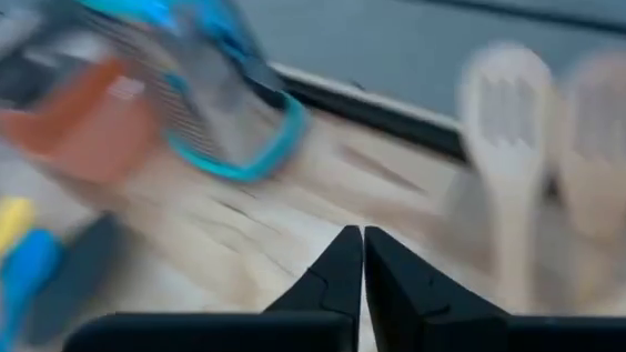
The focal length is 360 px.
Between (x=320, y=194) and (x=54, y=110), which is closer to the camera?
(x=320, y=194)

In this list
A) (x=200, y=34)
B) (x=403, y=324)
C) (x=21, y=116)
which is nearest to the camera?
(x=403, y=324)

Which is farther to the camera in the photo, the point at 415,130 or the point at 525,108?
the point at 415,130

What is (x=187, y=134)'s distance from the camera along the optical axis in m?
0.364

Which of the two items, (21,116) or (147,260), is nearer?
(147,260)

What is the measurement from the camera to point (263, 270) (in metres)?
0.332

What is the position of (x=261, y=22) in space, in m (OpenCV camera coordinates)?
(-0.267, -0.797, 1.896)

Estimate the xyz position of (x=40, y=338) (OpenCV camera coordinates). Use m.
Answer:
(-0.223, 0.133, 0.303)

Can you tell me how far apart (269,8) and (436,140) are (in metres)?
1.851

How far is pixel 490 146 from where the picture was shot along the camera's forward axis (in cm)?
23.0

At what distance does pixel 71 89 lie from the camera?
1.529 ft

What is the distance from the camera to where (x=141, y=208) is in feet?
1.312

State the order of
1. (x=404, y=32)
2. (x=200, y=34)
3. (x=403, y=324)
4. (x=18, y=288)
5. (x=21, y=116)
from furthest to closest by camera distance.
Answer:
1. (x=404, y=32)
2. (x=21, y=116)
3. (x=18, y=288)
4. (x=200, y=34)
5. (x=403, y=324)

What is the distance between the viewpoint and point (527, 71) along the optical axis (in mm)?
231

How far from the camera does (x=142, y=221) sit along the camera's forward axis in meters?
0.390

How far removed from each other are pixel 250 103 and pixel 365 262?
272 mm

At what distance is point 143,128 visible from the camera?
1.390 ft

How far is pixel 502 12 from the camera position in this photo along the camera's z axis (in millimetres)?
1544

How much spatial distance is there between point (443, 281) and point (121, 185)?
1.414ft

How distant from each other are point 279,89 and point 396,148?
0.436 feet

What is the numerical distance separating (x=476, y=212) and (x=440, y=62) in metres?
1.345

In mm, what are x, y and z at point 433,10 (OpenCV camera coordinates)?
(567, -778, 1674)

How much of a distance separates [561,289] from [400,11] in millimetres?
1713
